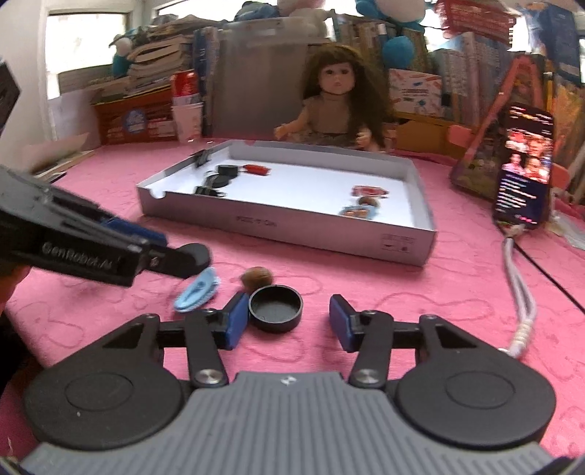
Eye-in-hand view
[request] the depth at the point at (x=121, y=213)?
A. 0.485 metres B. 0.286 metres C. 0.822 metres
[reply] B. 0.286 metres
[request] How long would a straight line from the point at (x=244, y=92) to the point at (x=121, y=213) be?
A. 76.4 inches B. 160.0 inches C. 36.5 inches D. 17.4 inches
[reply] D. 17.4 inches
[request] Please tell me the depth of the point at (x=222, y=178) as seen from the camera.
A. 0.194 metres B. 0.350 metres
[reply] B. 0.350 metres
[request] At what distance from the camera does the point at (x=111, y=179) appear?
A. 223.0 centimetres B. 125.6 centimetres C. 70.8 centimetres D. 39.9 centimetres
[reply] D. 39.9 centimetres
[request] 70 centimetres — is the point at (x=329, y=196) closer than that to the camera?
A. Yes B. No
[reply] A. Yes
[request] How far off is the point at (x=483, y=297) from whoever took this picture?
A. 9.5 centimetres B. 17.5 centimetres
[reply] B. 17.5 centimetres
